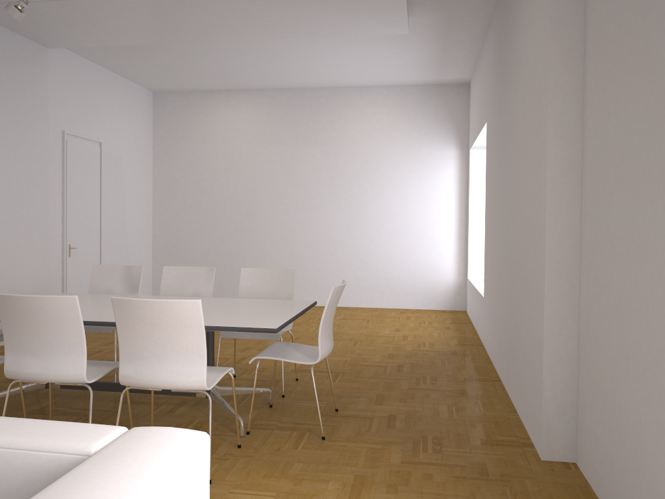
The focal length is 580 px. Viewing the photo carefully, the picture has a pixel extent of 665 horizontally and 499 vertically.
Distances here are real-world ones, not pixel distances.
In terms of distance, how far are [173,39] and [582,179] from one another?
4.83 meters

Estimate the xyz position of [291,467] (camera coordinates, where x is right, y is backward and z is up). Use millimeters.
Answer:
(-217, -3080, -1230)

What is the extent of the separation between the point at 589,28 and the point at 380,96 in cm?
616

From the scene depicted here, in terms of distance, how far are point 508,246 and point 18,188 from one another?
5125mm

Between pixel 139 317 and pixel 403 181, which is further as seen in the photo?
pixel 403 181

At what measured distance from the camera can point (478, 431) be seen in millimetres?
3662

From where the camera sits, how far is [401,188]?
29.6ft

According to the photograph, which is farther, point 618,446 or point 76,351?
point 76,351

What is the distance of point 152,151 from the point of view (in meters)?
9.66

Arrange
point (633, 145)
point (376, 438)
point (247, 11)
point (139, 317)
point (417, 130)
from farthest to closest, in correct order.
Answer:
point (417, 130) > point (247, 11) > point (376, 438) > point (139, 317) > point (633, 145)

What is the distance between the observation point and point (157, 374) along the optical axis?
9.55 ft

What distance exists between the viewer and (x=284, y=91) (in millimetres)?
9291

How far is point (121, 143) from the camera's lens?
8.68 metres

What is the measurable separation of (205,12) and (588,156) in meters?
3.98

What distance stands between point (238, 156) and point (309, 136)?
1231mm

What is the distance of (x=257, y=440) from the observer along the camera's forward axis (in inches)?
136

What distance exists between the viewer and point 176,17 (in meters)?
5.65

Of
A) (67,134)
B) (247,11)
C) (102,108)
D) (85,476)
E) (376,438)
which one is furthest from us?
(102,108)

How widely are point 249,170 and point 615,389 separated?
755 centimetres

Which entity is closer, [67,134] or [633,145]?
[633,145]

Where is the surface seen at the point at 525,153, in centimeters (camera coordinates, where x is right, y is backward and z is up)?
(130, -388, 56)

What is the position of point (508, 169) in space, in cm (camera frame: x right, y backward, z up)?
(142, -466, 55)

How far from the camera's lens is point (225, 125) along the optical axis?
946 cm
